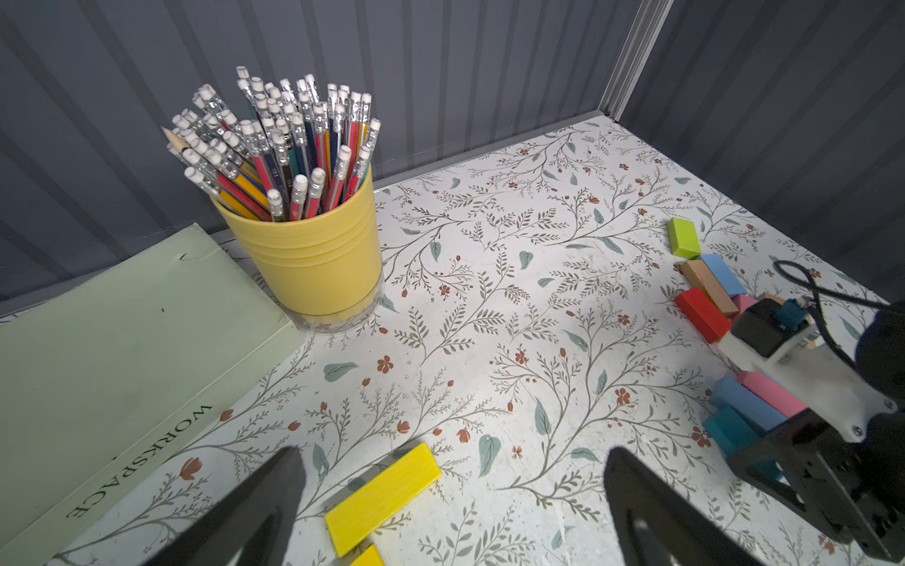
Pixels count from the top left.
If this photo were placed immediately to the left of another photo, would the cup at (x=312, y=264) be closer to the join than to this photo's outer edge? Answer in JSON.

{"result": "no"}

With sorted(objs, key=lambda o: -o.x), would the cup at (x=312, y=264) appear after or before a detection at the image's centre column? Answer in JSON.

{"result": "after"}

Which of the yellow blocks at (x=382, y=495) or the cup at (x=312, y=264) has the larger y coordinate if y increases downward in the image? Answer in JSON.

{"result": "the yellow blocks"}

